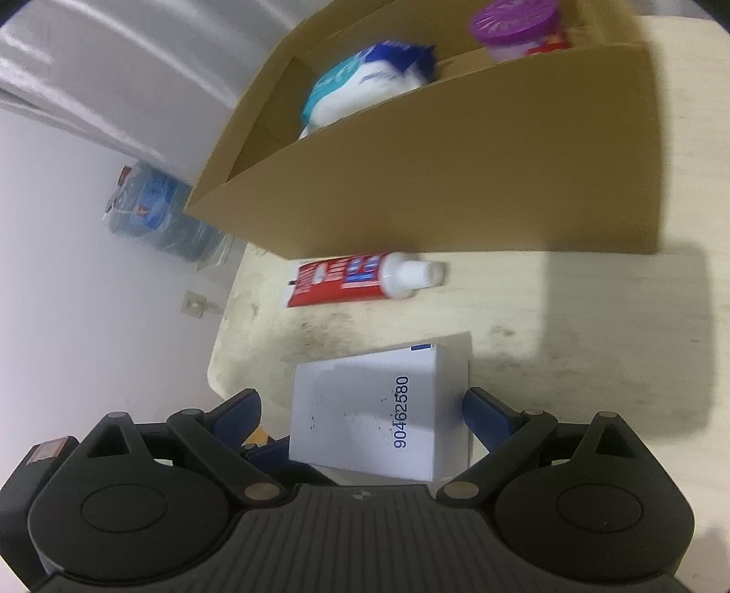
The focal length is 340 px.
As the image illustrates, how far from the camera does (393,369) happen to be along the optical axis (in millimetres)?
129

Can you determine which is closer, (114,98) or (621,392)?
(621,392)

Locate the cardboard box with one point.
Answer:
(456, 182)

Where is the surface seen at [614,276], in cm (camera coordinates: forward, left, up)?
(12.8, -11.3, 1.8)

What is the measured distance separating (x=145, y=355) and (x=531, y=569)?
132.8 cm

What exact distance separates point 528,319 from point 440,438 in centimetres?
7.6

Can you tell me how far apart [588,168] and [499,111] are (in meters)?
0.038

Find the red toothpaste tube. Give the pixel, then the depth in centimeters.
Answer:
[360,279], 20.9 centimeters

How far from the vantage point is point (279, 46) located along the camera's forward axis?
27.0 cm

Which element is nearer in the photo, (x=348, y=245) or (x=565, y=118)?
(x=565, y=118)

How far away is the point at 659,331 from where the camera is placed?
0.106m

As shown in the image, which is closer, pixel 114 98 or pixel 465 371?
pixel 465 371

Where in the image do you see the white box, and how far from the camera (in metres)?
(383, 410), 0.125 metres

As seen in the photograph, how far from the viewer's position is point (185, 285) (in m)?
1.129

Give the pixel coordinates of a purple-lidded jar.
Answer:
[515,27]

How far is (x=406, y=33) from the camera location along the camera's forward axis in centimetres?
23.1

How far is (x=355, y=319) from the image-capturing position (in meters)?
0.235

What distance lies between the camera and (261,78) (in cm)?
26.6

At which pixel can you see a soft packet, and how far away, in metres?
(365,86), 0.221 metres

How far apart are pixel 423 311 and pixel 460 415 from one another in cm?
8.1

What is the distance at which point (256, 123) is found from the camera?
273 millimetres

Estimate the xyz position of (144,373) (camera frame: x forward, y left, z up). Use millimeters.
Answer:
(1058, 835, -216)
